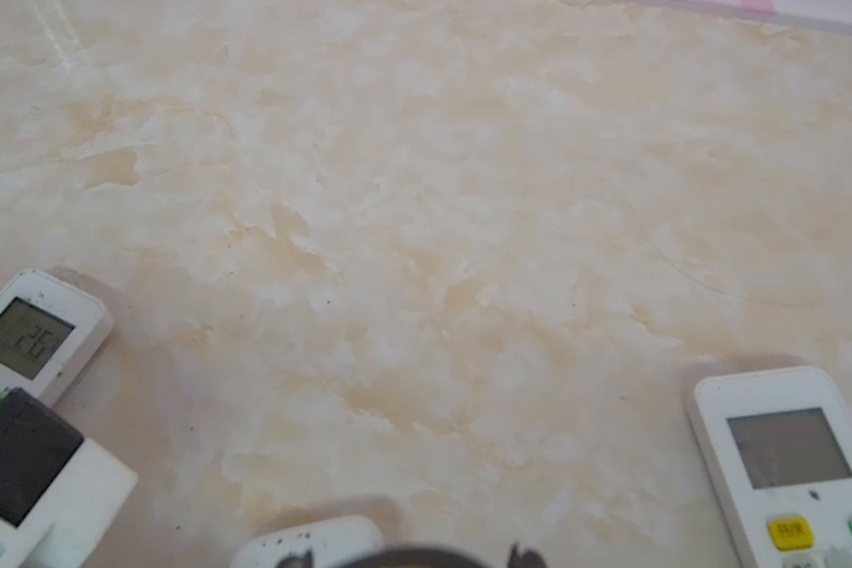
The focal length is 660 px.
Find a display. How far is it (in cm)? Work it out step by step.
Position in the image: (789, 446)
Edge pixels: (741, 454), (837, 442)
Span in the image = sqrt((837 - 741)^2 + (454 - 442)^2) = 97 px
Real span: about 3.5 cm
Depth = focal length * real span / span in the image = 660 * 3.5 / 97 = 23.8 cm
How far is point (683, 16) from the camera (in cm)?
42.1
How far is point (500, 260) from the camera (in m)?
0.320
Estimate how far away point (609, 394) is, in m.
0.276
